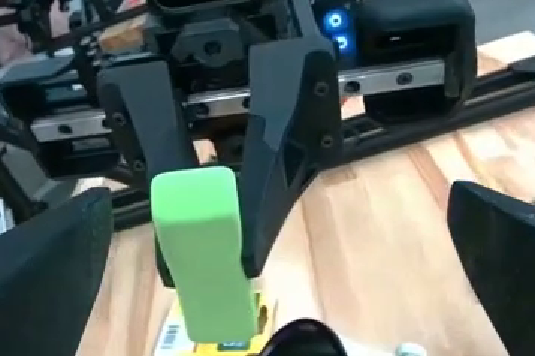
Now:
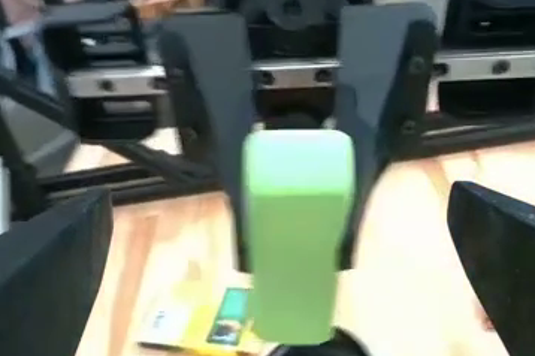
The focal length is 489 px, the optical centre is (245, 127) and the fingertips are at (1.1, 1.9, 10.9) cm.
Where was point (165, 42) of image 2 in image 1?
[104, 91]
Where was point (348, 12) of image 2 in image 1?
[254, 51]
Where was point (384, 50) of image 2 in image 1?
[287, 80]
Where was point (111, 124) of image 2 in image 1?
[82, 160]
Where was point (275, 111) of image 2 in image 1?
[219, 135]
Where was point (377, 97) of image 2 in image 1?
[281, 124]
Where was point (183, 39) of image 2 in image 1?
[117, 87]
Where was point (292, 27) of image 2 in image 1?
[215, 64]
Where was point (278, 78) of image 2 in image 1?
[212, 108]
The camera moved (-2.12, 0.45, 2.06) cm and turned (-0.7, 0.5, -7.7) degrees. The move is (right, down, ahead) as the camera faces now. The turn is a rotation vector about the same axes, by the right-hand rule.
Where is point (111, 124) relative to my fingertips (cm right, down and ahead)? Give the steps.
Same point in image 1: (82, 160)
Lens distortion: small
Corrected for the turn = (82, 160) rotated by (0.7, -0.5, 7.7) degrees = (75, 132)
Disparity in x = 75 - 111 = -36 px
Pixels from centre = 75 - 245 = -170 px
Depth = (focal length * move right - pixels from centre * move ahead) / disparity = (489 * (-2.12) - (-170) * 2.06) / (-36) = (-1036.68 - (-350.2)) / (-36) = -686.48 / (-36) = 19.1 cm
Right of the camera = (x - centre x) * depth / focal length = (111 - 245) * 19.1 / 489 = -5.2 cm
Down from the camera = (y - centre y) * depth / focal length = (124 - 127) * 19.1 / 489 = -0.1 cm
From the fingertips = (right, down, depth) - fingertips = (-5.2, -0.1, 19.1) - (1.1, 1.9, 10.9) = (-6.3, -2.0, 8.2) cm
Between the fingers? no
